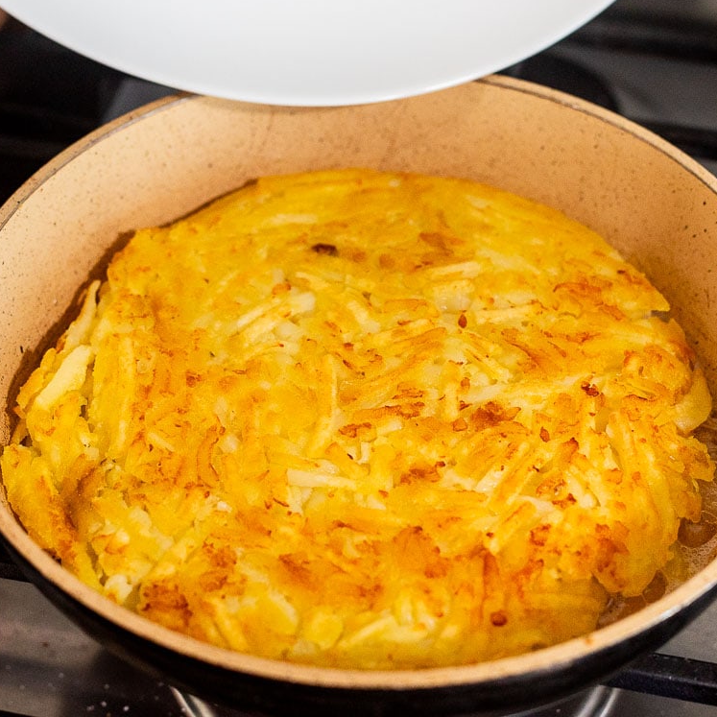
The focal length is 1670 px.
* **the shredded potato at (365, 423)_width:** 7.0 inches.
* **nearer of the cream colored pan interior at (409, 140) and the pan rim at (380, 677):** The pan rim.
* **sensor-to-shredded potato at (365, 423) distance:** 16.9 inches.
* **the pan rim at (380, 677) / the cream colored pan interior at (409, 140) distance:** 8.0 inches.
